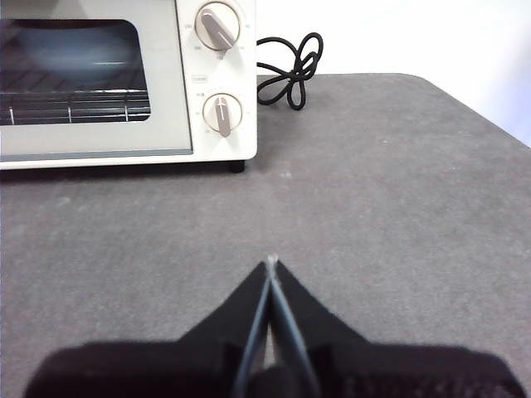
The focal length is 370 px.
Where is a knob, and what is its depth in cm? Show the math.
Position in the image: (216, 20)
Edge pixels: (196, 26), (239, 26)
Apparent span = 239 - 196 = 43 px
True span ~ 3.5 cm
Distance from the camera = focal length * true span / apparent span = 370 * 3.5 / 43 = 30.1 cm
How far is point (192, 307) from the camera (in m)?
0.259
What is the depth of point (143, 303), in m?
0.261
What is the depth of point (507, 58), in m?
0.769
